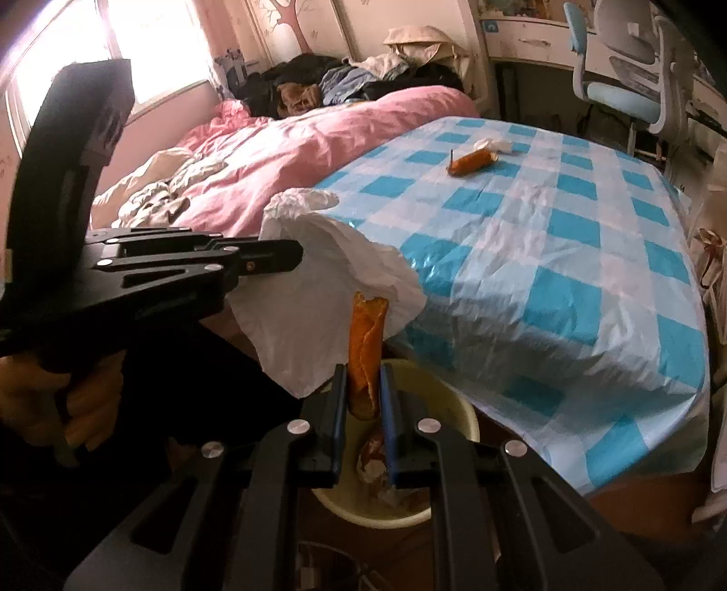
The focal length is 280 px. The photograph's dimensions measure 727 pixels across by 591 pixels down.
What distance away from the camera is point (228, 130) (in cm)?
94.6

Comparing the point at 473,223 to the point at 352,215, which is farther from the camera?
the point at 352,215

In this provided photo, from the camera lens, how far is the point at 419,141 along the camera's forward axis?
42.6 cm

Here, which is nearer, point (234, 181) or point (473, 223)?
point (473, 223)

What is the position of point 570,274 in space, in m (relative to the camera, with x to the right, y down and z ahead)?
(0.156, -0.023, 0.168)

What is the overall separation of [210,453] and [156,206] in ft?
1.857

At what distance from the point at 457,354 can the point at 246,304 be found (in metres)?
0.181

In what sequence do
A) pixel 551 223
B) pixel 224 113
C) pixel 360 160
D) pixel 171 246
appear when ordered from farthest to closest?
pixel 224 113 > pixel 360 160 > pixel 551 223 > pixel 171 246

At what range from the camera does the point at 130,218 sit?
1.381 ft

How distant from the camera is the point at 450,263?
205 millimetres

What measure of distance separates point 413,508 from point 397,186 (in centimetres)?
49.0

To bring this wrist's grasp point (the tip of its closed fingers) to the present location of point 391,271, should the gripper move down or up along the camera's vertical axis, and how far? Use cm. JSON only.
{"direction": "up", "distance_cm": 5.6}

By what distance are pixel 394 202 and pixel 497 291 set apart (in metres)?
0.166

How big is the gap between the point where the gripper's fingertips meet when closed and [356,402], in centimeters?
2.0

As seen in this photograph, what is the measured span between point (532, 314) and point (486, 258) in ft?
0.200

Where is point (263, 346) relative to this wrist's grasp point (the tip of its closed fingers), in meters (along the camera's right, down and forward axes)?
(-0.056, -0.015, 0.015)

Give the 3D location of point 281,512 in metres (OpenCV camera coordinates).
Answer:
(-0.017, 0.043, 0.045)

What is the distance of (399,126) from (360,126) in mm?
85

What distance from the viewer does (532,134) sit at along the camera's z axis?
0.382 m

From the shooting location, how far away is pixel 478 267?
195 mm

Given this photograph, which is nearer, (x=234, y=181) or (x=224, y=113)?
(x=234, y=181)

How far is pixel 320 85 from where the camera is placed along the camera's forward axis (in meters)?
0.913

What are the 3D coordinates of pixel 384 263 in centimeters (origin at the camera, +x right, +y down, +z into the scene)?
(1.1, -2.3, 15.2)

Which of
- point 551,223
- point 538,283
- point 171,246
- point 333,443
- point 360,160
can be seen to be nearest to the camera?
point 333,443

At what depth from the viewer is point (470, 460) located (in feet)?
0.198

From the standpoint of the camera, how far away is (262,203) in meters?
0.345

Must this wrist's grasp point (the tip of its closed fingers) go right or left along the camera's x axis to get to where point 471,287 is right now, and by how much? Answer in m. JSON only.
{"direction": "right", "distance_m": 0.075}
